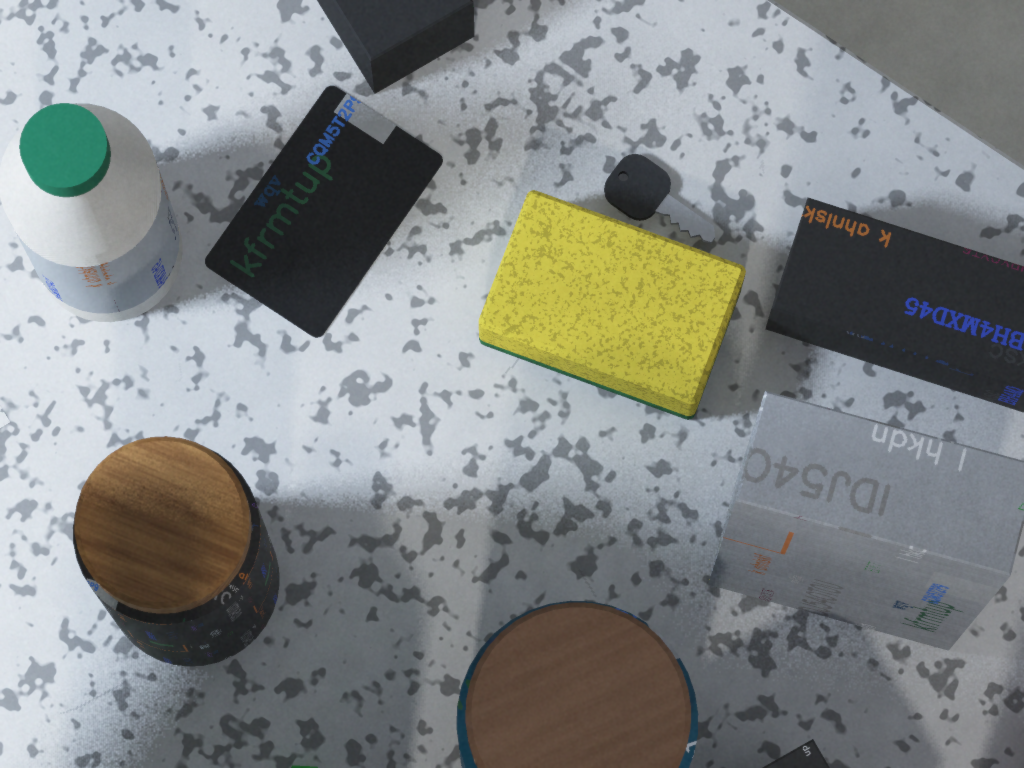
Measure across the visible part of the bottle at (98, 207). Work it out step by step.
Physical span: about 5.5 cm
Edges: (23, 245), (161, 176)
Apparent span = sqrt((161 - 23)^2 + (245 - 176)^2) = 154 px
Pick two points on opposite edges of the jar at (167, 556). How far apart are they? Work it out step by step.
Physical span: about 6.3 cm
Edges: (101, 601), (254, 499)
Apparent span = sqrt((254 - 101)^2 + (601 - 499)^2) = 184 px
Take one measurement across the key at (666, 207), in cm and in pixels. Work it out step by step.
Physical span: about 4.6 cm
Edges: (613, 170), (712, 239)
Apparent span = sqrt((712 - 613)^2 + (239 - 170)^2) = 121 px
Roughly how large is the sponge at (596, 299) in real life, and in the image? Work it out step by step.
Physical span: about 8.7 cm
Edges: (500, 264), (720, 344)
Apparent span = sqrt((720 - 500)^2 + (344 - 264)^2) = 234 px
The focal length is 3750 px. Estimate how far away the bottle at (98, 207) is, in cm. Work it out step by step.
Depth = focal length * physical span / apparent span = 3750 * 5.5 / 154 = 133.9 cm
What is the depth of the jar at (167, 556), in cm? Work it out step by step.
Depth = focal length * physical span / apparent span = 3750 * 6.3 / 184 = 128.4 cm
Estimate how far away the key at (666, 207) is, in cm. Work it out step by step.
Depth = focal length * physical span / apparent span = 3750 * 4.6 / 121 = 142.6 cm
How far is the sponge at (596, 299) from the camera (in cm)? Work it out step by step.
Depth = focal length * physical span / apparent span = 3750 * 8.7 / 234 = 139.4 cm
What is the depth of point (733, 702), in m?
1.388
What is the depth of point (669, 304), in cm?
138.7
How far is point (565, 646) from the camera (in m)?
1.252
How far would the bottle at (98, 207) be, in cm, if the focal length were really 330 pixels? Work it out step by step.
Depth = focal length * physical span / apparent span = 330 * 5.5 / 154 = 11.8 cm
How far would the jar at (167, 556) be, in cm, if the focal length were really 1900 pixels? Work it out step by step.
Depth = focal length * physical span / apparent span = 1900 * 6.3 / 184 = 65.1 cm
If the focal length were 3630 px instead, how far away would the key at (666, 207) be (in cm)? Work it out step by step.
Depth = focal length * physical span / apparent span = 3630 * 4.6 / 121 = 138.0 cm
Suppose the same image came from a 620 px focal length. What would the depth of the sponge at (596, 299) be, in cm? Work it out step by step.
Depth = focal length * physical span / apparent span = 620 * 8.7 / 234 = 23.1 cm
